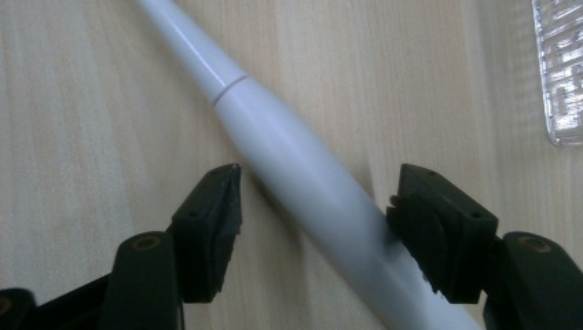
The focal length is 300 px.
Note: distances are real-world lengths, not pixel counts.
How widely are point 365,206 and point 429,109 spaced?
2.49 inches

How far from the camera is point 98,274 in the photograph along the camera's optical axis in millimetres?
105

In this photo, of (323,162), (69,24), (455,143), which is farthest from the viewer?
(455,143)

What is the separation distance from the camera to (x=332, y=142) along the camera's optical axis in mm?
118

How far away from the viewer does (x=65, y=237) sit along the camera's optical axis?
10.3 centimetres

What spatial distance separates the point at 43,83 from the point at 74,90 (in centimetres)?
1.0

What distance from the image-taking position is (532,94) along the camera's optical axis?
131 mm

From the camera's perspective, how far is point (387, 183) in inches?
4.76

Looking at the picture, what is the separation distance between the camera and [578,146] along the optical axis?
5.31 inches

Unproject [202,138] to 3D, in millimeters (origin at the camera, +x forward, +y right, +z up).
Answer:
(110, -33, 10)

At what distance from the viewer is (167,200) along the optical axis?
0.356 ft

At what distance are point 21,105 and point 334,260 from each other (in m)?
0.119

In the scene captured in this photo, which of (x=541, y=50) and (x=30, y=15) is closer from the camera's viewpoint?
(x=30, y=15)

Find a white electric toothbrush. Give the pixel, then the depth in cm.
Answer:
(303, 171), 8.2 cm

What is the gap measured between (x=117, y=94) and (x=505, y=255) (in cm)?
12.3

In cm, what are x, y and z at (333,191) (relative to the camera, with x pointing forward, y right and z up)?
(8.3, 1.2, -0.7)

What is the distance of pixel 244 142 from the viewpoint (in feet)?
0.285

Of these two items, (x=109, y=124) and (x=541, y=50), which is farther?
(x=541, y=50)
